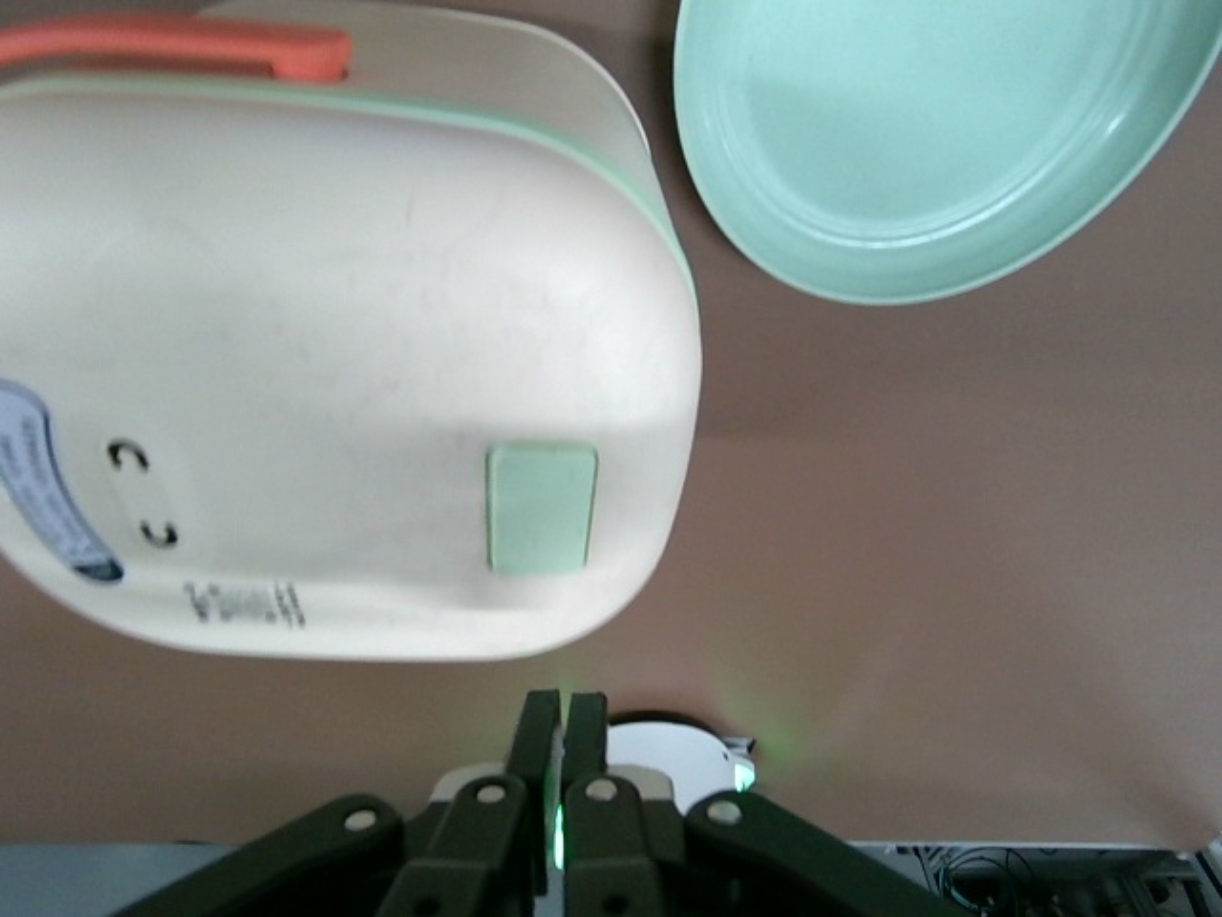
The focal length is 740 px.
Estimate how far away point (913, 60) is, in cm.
28.5
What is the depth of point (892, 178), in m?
0.314
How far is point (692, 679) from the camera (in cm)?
56.5
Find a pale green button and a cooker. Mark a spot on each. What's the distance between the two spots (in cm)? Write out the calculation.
Pale green button: pixel (543, 509), depth: about 18.2 cm
Cooker: pixel (325, 362), depth: about 15.2 cm
Difference in the image plane: about 5.3 cm
Depth difference = 18.2 - 15.2 = 3.0 cm
Distance = sqrt(difference in the image plane^2 + depth difference^2) = sqrt(5.3^2 + 3.0^2) = 6.1 cm
